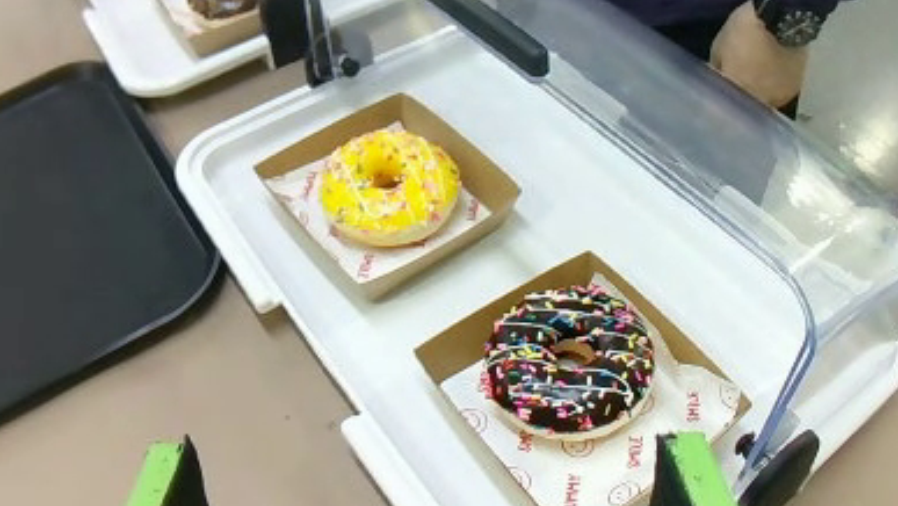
[INFO] sensor-to-black tray distance: 0.572 m.
[INFO] viewer distance to the yellow donut: 0.567 m.
[INFO] the yellow donut width (real): 0.091 m.
